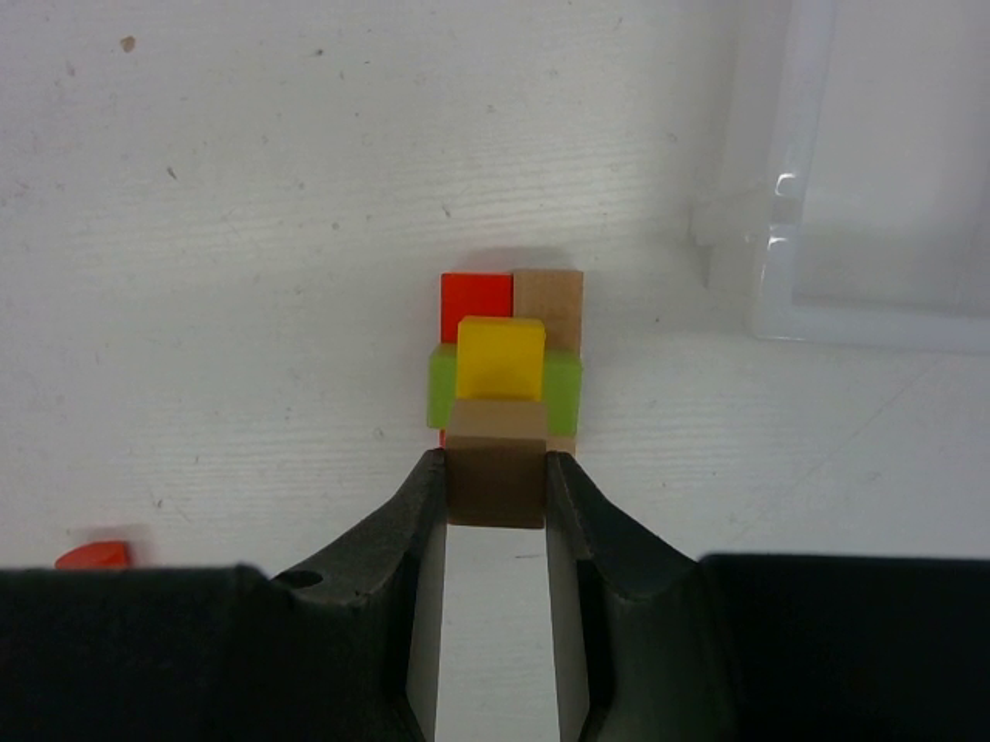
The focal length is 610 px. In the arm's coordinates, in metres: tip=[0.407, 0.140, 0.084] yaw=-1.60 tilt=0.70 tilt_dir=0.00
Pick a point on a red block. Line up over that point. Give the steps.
Red block: pixel (474, 294)
Spot straight below the gripper: (501, 453)
Offset right in the image ≈ -0.012 m
Offset up in the image ≈ 0.036 m
Image right, in the arm's axes = (cos(yaw), sin(yaw)) = (cos(-1.60), sin(-1.60)) = (-0.029, -1.000)
Image up, in the arm's axes = (-sin(yaw), cos(yaw)) = (1.000, -0.029)
Move = offset right × image right + offset up × image up = -0.012 × (-0.029, -1.000) + 0.036 × (1.000, -0.029) = (0.036, 0.011) m
Target = tip + move = (0.407, 0.140) + (0.036, 0.011) = (0.443, 0.151) m
Distance to move = √(0.036² + 0.011²) = 0.038 m
Lined up before moving (within 0.02 m)? 0.038 ≥ 0.02, so no
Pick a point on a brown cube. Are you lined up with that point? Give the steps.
Brown cube: pixel (495, 441)
Spot straight below the gripper: (501, 453)
Offset right in the image ≈ -0.001 m
Offset up in the image ≈ 0.005 m
Image right, in the arm's axes = (cos(yaw), sin(yaw)) = (cos(-1.60), sin(-1.60)) = (-0.029, -1.000)
Image up, in the arm's axes = (-sin(yaw), cos(yaw)) = (1.000, -0.029)
Move = offset right × image right + offset up × image up = -0.001 × (-0.029, -1.000) + 0.005 × (1.000, -0.029) = (0.005, 0.001) m
Target = tip + move = (0.407, 0.140) + (0.005, 0.001) = (0.412, 0.141) m
Distance to move = √(0.005² + 0.001²) = 0.005 m
Lined up (within 0.02 m)? 0.005 < 0.02, so yes
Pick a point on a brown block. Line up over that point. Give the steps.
Brown block: pixel (548, 305)
Spot straight below the gripper: (501, 453)
Offset right in the image ≈ 0.014 m
Offset up in the image ≈ 0.032 m
Image right, in the arm's axes = (cos(yaw), sin(yaw)) = (cos(-1.60), sin(-1.60)) = (-0.029, -1.000)
Image up, in the arm's axes = (-sin(yaw), cos(yaw)) = (1.000, -0.029)
Move = offset right × image right + offset up × image up = 0.014 × (-0.029, -1.000) + 0.032 × (1.000, -0.029) = (0.032, -0.015) m
Target = tip + move = (0.407, 0.140) + (0.032, -0.015) = (0.439, 0.125) m
Distance to move = √(0.032² + (-0.015)²) = 0.035 m
Lined up before moving (within 0.02 m)? 0.035 ≥ 0.02, so no
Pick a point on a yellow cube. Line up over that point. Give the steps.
Yellow cube: pixel (498, 359)
Spot straight below the gripper: (501, 453)
Offset right in the image ≈ -0.002 m
Offset up in the image ≈ 0.020 m
Image right, in the arm's axes = (cos(yaw), sin(yaw)) = (cos(-1.60), sin(-1.60)) = (-0.029, -1.000)
Image up, in the arm's axes = (-sin(yaw), cos(yaw)) = (1.000, -0.029)
Move = offset right × image right + offset up × image up = -0.002 × (-0.029, -1.000) + 0.020 × (1.000, -0.029) = (0.020, 0.001) m
Target = tip + move = (0.407, 0.140) + (0.020, 0.001) = (0.427, 0.141) m
Distance to move = √(0.020² + 0.001²) = 0.02002 m
Lined up before moving (within 0.02 m)? 0.02002 ≥ 0.02, so no
